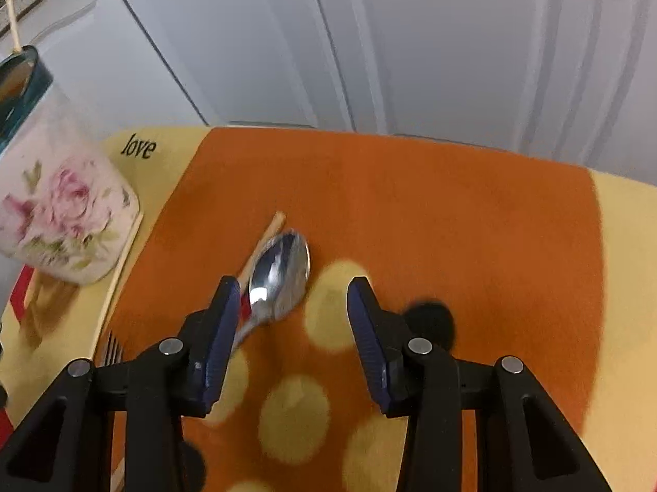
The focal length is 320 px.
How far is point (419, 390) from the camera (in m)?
0.063
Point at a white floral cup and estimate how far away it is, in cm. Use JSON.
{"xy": [37, 189], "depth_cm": 12.8}
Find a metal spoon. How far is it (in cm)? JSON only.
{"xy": [283, 266], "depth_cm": 13.7}
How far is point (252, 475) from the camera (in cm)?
9.9
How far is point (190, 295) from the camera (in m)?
0.160
